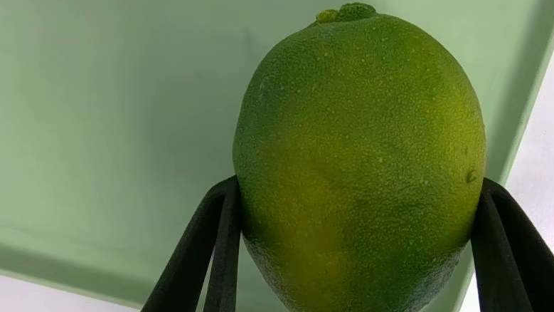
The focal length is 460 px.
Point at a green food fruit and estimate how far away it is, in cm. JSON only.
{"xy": [359, 151], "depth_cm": 9.8}
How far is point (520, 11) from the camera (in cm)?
17.0
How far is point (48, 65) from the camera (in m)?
0.174
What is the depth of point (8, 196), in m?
0.186
